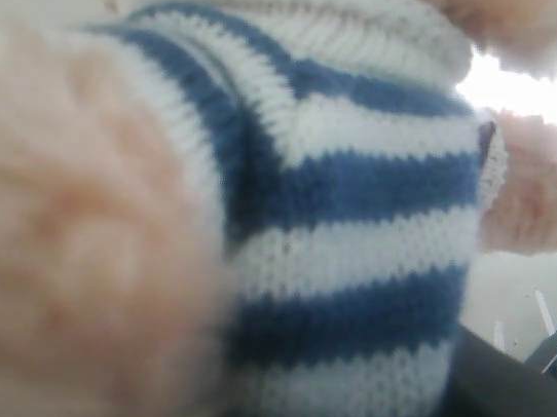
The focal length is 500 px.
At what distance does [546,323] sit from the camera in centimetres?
57.3

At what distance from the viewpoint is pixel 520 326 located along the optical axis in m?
0.532

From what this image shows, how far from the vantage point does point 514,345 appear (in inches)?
20.17

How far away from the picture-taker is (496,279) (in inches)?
20.73

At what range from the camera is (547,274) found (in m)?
0.610

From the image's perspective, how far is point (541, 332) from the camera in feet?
1.834
